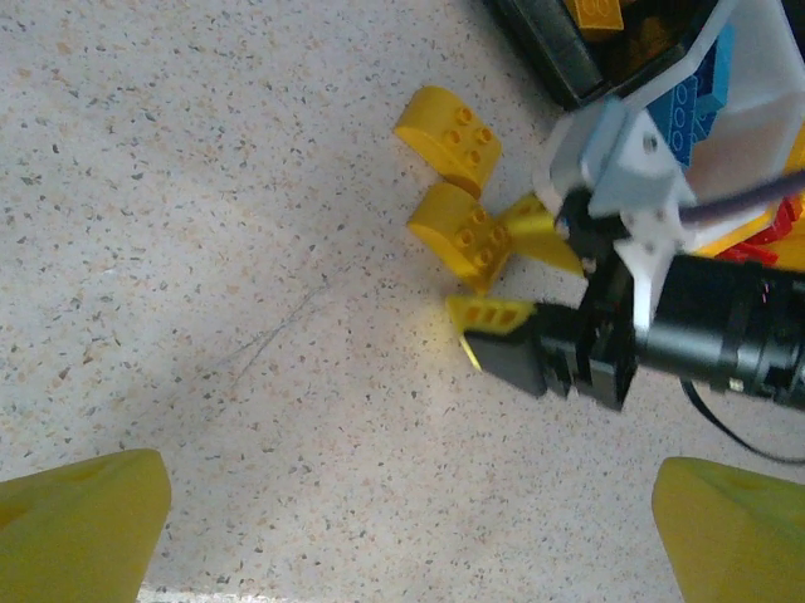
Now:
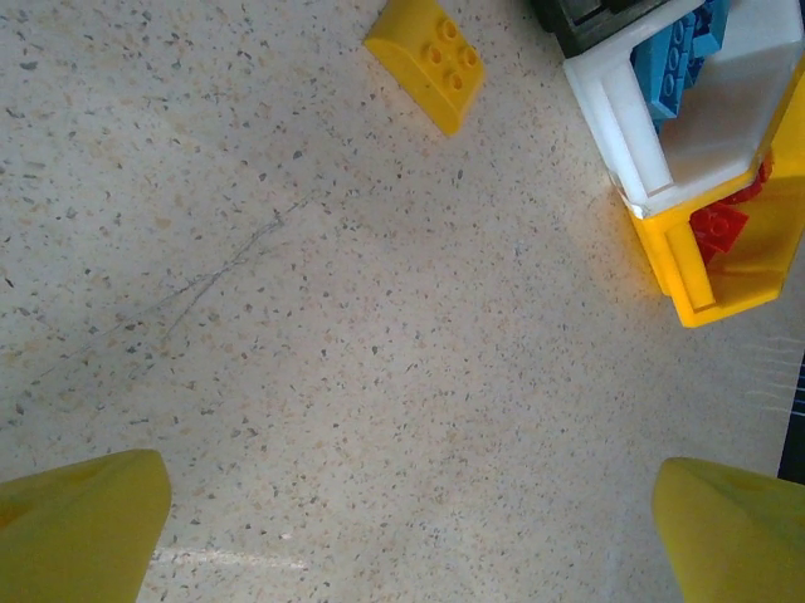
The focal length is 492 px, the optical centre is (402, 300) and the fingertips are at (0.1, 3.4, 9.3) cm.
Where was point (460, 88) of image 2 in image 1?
[479, 161]
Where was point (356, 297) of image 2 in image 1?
[395, 347]
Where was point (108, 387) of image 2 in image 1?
[189, 427]
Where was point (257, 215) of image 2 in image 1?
[308, 279]
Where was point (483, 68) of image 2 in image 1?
[500, 141]
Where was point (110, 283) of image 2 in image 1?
[191, 340]
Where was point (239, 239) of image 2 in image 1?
[294, 300]
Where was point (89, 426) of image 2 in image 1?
[174, 460]
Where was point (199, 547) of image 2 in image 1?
[261, 573]
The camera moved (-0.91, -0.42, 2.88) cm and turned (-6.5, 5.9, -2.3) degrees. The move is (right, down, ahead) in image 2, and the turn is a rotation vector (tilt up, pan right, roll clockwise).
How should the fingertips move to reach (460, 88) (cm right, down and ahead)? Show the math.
Same point in image 1: (479, 161)
Lens distortion: small
Corrected for the turn = (479, 161) rotated by (6.5, -5.9, 2.3) degrees = (436, 103)
Disparity in x = 436 - 460 = -24 px
Pixels from centre = 436 - 402 = 34 px
Depth = (focal length × move right - pixels from centre × move ahead) / disparity = (492 × (-0.91) - 34 × 2.88) / (-24) = (-447.72 - 97.92) / (-24) = -545.64 / (-24) = 22.7 cm
Right of the camera = (x - centre x) × depth / focal length = (460 - 402) × 22.7 / 492 = 2.7 cm
Down from the camera = (y - centre y) × depth / focal length = (88 - 300) × 22.7 / 492 = -9.8 cm
From the fingertips = (right, down, depth) - fingertips = (2.7, -9.8, 22.7) - (0.1, 3.4, 9.3) = (2.6, -13.2, 13.4) cm
Between the fingers? no
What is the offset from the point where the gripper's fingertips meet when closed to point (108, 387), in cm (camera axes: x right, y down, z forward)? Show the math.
Same point in image 1: (189, 427)
Lens distortion: small
Corrected for the turn = (189, 427) rotated by (6.5, -5.9, 2.3) degrees = (127, 364)
Disparity in y = 364 - 387 = -23 px
Pixels from centre = 364 - 300 = 64 px
Depth = (focal length × move down - pixels from centre × move ahead) / disparity = (492 × (-0.42) - 64 × 2.88) / (-23) = (-206.64 - 184.32) / (-23) = -390.96 / (-23) = 17.0 cm
Right of the camera = (x - centre x) × depth / focal length = (108 - 402) × 17.0 / 492 = -10.2 cm
Down from the camera = (y - centre y) × depth / focal length = (387 - 300) × 17.0 / 492 = 3.0 cm
From the fingertips = (right, down, depth) - fingertips = (-10.2, 3.0, 17.0) - (0.1, 3.4, 9.3) = (-10.3, -0.4, 7.7) cm
Between the fingers? no
